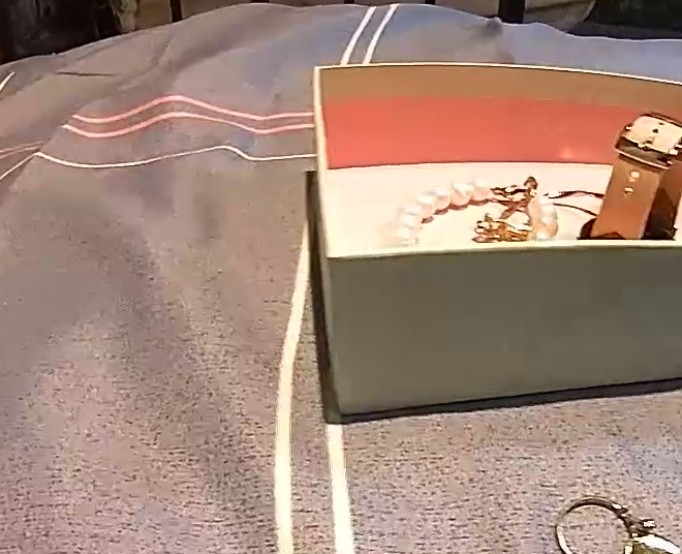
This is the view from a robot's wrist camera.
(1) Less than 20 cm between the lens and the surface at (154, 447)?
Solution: yes
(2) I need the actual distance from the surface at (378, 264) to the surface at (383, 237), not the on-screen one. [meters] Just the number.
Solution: 0.098
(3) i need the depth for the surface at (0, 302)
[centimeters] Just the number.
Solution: 21.4
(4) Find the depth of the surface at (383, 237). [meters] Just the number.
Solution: 0.234
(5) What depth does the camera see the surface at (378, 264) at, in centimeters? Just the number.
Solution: 13.7
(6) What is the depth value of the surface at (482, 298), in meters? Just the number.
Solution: 0.143
